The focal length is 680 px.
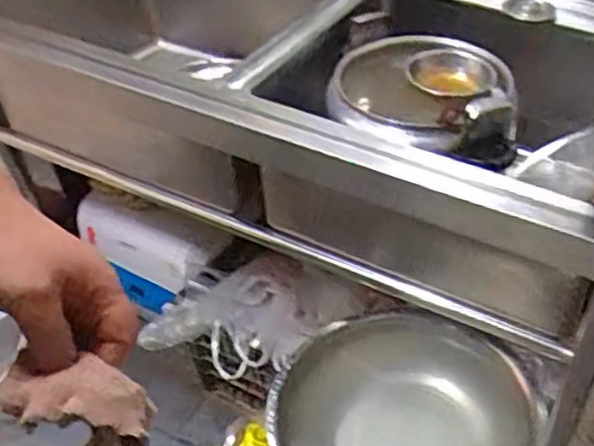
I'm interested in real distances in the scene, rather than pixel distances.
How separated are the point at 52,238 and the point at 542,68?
91.4cm

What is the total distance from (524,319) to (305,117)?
16.32 inches

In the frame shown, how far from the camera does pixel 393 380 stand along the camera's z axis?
1034mm

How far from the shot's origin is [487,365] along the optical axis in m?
1.02

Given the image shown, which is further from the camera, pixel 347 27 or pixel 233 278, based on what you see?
pixel 233 278

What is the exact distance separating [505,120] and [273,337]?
0.60 meters

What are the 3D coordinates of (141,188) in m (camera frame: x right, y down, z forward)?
(-0.260, -0.053, 1.243)

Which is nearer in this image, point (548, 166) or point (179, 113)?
point (179, 113)

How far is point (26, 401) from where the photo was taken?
453 mm

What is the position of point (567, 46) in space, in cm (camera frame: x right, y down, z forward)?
(44.2, -28.6, 111.1)

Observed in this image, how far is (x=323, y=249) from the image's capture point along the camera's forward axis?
106.3 cm

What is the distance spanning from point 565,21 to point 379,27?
1.001ft

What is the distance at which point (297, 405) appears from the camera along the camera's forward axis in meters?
1.01

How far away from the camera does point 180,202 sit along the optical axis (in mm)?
1182

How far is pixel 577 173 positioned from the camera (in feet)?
3.89

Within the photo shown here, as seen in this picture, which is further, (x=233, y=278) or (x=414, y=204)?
(x=233, y=278)

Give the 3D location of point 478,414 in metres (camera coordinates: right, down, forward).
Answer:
(0.273, 0.289, 0.980)

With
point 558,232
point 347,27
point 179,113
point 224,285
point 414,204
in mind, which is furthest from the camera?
point 224,285

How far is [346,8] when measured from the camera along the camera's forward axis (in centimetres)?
116.2

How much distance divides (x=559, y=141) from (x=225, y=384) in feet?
2.96

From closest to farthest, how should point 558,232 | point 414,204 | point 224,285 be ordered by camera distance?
1. point 558,232
2. point 414,204
3. point 224,285

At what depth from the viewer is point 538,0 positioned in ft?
3.65

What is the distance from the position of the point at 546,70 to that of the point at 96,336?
36.24 inches
